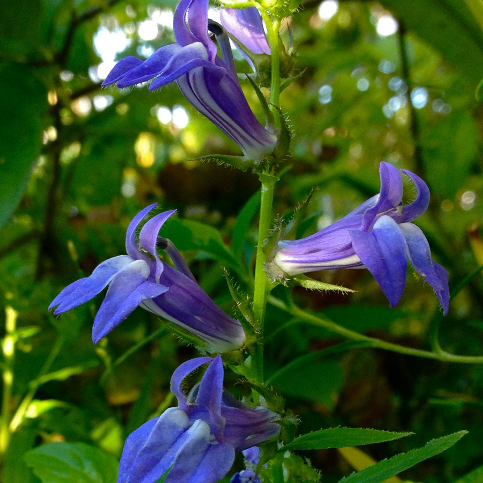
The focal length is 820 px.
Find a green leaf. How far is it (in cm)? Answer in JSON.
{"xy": [341, 438], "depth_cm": 10.1}
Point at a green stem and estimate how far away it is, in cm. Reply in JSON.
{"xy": [265, 208], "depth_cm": 11.3}
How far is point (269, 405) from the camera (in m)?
0.109
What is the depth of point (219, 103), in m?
0.111
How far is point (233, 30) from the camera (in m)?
0.123
